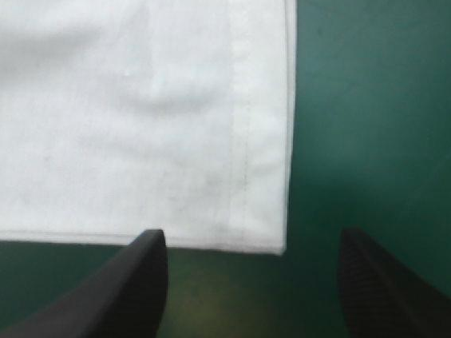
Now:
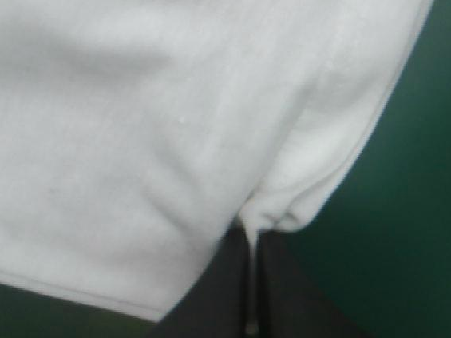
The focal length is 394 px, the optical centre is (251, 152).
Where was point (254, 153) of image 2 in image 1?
[183, 98]
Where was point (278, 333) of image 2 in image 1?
on the gripper
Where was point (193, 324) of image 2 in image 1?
on the gripper
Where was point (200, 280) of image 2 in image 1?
on the gripper
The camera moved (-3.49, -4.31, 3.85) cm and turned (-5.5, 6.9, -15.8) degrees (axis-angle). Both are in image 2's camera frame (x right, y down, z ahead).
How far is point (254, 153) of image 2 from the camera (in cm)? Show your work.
Match in image 1: (183, 98)
Lens distortion: small
Without the rotation = (183, 98) rotated by (5.5, -6.9, 15.8) degrees = (155, 33)
Parallax in y = 33 - 153 = -120 px
Pixels from centre = 33 - 152 = -119 px
Depth = (focal length * move down - pixels from centre * move ahead) / parallax = (394 * (-4.31) - (-119) * 3.85) / (-120) = (-1698.14 - (-458.15)) / (-120) = -1239.99 / (-120) = 10.3 cm
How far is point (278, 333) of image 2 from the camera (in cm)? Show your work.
Match in image 1: it moves with the camera, so can't triangulate
Estimated depth ~ 6.7 cm
